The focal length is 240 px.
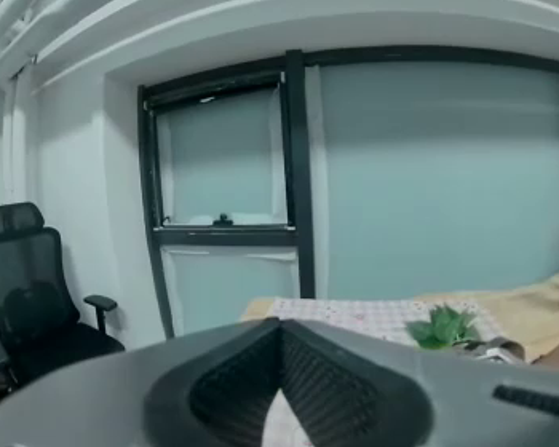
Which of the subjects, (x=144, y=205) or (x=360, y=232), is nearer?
(x=360, y=232)

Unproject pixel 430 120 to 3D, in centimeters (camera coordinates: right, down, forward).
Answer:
(73.3, -48.8, 98.4)

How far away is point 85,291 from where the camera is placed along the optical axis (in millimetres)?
1204

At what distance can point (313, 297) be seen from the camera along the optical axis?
116.6cm

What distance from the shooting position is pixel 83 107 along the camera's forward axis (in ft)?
3.222

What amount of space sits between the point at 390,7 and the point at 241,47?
63.8 cm

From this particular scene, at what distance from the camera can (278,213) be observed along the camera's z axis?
1218 millimetres

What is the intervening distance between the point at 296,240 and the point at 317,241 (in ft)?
0.393

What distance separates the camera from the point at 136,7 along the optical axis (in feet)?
2.369

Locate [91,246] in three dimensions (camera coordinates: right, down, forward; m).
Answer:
(-1.004, 0.143, 1.115)

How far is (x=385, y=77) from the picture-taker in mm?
986

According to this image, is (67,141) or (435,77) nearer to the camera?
(435,77)

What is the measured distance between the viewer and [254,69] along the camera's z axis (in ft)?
3.417

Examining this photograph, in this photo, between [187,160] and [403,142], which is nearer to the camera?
[403,142]

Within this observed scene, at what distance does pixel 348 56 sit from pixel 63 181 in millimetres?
1678

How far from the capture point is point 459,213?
40.86 inches

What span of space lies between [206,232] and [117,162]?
0.598 meters

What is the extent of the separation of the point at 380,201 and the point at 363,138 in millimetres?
323

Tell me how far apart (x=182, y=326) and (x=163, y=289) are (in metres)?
0.296

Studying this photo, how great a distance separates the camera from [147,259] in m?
1.320

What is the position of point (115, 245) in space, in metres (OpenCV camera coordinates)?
(-0.821, 0.122, 1.088)
